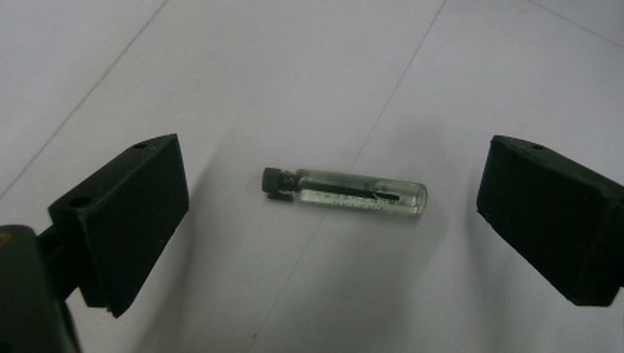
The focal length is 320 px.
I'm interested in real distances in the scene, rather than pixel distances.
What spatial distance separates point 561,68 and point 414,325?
11.7cm

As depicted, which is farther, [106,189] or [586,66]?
[586,66]

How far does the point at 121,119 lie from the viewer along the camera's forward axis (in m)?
0.111

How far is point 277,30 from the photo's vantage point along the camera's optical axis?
124 millimetres

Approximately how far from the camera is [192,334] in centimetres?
9.7

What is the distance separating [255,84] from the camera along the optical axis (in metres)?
0.118

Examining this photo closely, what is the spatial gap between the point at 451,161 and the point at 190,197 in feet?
0.303

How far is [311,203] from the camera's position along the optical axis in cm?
10.9

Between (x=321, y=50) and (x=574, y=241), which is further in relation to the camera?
(x=321, y=50)

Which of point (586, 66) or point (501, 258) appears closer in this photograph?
point (501, 258)

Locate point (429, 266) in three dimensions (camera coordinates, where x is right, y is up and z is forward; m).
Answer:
(0.039, -0.030, 0.106)

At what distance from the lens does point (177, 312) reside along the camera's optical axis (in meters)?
0.098

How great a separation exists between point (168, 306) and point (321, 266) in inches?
1.94

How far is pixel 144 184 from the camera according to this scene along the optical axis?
0.072m

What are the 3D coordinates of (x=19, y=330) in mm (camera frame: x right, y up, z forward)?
(-38, -20, 42)

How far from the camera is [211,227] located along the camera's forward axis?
0.344ft

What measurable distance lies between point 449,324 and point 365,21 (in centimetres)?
11.5
